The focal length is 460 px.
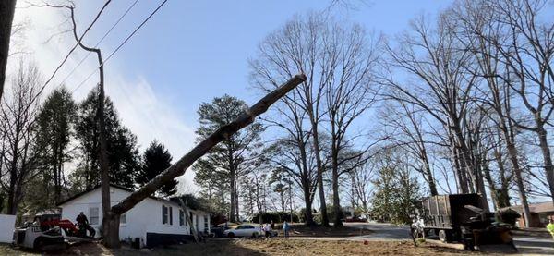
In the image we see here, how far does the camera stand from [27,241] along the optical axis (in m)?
19.6

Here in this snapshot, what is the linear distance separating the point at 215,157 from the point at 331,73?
67.3 ft

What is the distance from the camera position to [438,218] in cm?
2395

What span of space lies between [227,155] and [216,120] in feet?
14.7

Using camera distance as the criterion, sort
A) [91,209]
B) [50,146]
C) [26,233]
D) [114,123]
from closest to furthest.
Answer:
[26,233] → [91,209] → [50,146] → [114,123]

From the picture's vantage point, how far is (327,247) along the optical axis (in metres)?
21.0

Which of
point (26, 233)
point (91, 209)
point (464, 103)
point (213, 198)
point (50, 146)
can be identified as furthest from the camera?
point (213, 198)

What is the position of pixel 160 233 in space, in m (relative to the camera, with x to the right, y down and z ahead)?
(-7.12, 6.41, 27.77)

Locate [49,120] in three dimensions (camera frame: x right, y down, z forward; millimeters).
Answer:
(-20872, -677, 41781)

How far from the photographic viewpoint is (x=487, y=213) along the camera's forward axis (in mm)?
20281

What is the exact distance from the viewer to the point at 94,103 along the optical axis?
158ft

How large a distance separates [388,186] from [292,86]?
1332cm

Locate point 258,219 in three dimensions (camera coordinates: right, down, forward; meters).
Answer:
(-2.56, 12.99, 64.75)

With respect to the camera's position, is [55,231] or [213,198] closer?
[55,231]

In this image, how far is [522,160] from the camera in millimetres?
33125

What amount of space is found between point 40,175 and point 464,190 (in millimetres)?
38065

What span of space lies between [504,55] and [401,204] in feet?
33.7

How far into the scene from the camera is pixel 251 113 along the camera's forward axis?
13070 mm

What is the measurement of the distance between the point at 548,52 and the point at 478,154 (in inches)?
476

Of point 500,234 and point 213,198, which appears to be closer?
point 500,234

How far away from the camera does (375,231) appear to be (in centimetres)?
4022

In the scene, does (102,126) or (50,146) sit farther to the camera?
(50,146)

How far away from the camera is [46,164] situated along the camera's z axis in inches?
1585
